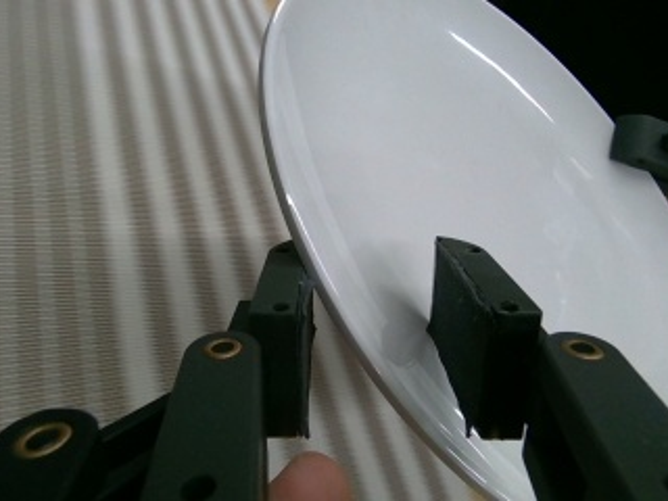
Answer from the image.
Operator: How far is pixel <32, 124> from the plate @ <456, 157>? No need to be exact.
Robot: 20 cm
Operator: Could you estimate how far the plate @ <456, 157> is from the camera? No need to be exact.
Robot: 18 cm
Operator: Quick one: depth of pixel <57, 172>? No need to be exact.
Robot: 21 cm
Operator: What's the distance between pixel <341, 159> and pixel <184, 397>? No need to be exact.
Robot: 9 cm
